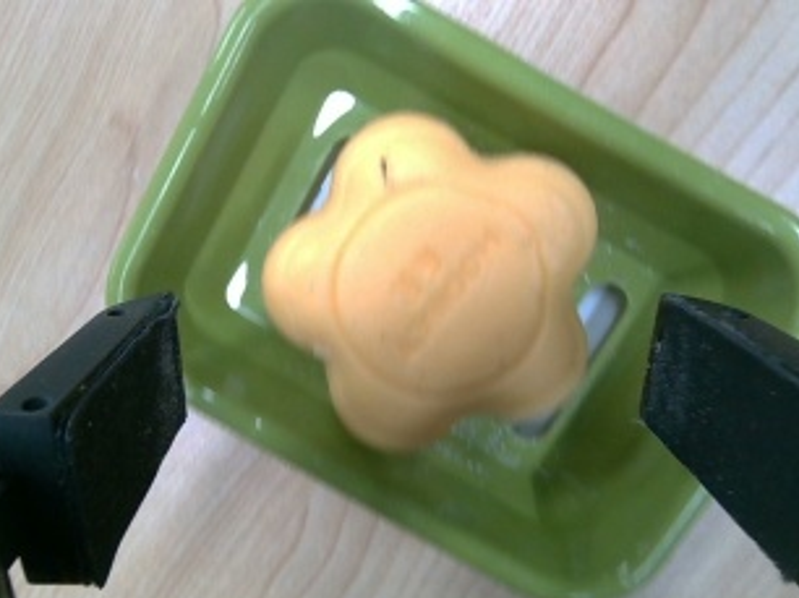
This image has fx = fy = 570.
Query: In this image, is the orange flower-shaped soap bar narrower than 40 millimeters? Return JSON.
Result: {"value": false}
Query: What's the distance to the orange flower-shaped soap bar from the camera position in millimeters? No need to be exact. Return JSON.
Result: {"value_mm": 99}
